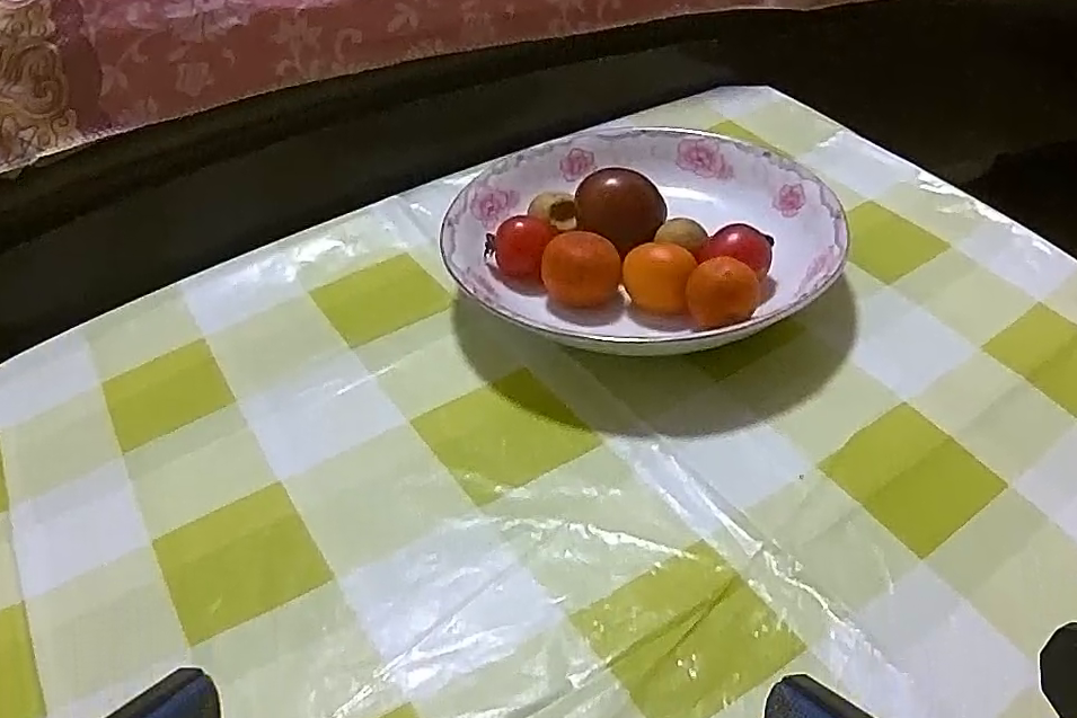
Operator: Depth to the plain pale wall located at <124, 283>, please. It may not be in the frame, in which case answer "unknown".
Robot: unknown
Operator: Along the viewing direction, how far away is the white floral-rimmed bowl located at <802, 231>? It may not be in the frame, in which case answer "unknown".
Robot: 14.0 in
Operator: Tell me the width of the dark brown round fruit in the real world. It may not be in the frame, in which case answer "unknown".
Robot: 1.6 in
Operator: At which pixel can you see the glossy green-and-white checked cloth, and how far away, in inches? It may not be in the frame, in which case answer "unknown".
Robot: <371, 492>, 12.1 in
